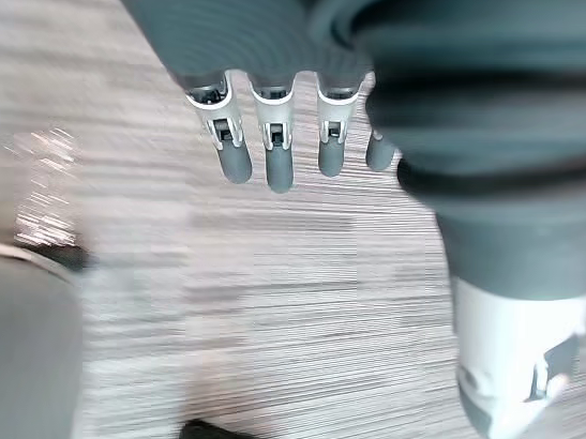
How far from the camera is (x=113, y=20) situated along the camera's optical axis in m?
0.527

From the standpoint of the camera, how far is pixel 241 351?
0.548 metres

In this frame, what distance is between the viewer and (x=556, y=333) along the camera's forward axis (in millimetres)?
79

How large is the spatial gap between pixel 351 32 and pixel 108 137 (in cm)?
53.6

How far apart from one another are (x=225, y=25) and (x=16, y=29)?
61.3 centimetres

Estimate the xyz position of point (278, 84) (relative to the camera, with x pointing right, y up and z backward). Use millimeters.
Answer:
(-5, 45, -108)

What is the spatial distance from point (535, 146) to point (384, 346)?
26.86 inches

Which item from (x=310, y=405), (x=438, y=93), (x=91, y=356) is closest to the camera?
(x=438, y=93)

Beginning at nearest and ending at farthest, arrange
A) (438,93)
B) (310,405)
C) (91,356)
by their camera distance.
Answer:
1. (438,93)
2. (91,356)
3. (310,405)

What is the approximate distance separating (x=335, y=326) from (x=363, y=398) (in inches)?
6.35

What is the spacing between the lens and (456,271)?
8.5cm

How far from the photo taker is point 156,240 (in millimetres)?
510

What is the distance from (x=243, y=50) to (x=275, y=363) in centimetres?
57.7

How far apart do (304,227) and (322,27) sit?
55.0cm

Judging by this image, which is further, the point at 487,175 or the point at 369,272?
the point at 369,272

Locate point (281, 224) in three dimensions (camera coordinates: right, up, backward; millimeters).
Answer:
(-21, -9, -595)

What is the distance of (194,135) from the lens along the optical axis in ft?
1.796

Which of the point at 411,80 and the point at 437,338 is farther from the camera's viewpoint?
the point at 437,338

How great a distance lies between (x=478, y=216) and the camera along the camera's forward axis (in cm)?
6.7

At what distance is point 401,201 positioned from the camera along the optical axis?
70.4 cm

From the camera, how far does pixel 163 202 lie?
1.700 feet

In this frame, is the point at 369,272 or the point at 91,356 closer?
the point at 91,356

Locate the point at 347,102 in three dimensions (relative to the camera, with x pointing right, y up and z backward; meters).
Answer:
(0.023, 0.049, -0.136)
